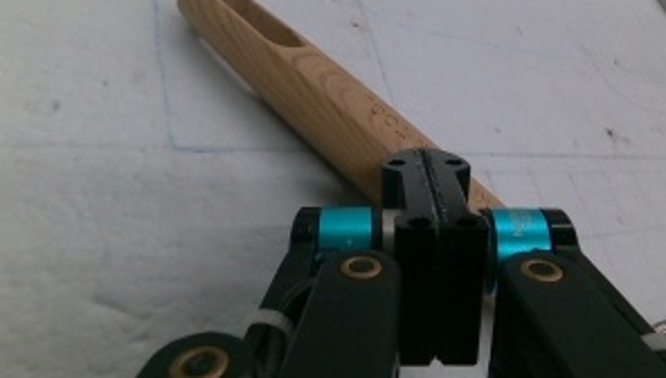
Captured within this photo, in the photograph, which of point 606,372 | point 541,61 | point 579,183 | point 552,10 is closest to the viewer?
point 606,372

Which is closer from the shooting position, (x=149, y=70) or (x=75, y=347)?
(x=75, y=347)

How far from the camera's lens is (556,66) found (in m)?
0.20

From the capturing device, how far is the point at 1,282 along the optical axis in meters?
0.09

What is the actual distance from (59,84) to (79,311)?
0.159ft

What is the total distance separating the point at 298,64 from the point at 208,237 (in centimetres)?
4.1

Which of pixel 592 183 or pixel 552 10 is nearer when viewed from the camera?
pixel 592 183

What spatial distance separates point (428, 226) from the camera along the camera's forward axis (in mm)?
78

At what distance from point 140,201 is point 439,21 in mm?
127

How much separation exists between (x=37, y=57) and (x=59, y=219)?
38mm

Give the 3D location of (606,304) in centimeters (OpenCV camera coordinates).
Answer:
(3.5, 1.5, 6.0)

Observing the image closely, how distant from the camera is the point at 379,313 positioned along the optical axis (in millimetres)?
61

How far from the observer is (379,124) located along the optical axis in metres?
0.10

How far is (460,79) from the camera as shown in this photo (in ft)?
0.54

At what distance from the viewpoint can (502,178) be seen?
5.90 inches

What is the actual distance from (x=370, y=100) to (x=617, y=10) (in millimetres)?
231

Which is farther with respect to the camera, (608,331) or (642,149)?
(642,149)

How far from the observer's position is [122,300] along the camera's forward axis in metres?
0.09

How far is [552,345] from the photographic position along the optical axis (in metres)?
0.06

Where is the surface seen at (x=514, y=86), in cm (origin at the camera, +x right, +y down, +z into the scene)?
(6.8, -3.8, 17.7)

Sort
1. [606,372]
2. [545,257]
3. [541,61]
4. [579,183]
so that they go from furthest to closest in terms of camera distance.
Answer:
[541,61]
[579,183]
[545,257]
[606,372]

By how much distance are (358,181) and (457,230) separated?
0.03m

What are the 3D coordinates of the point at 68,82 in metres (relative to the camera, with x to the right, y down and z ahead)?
(-0.056, -0.023, 0.107)
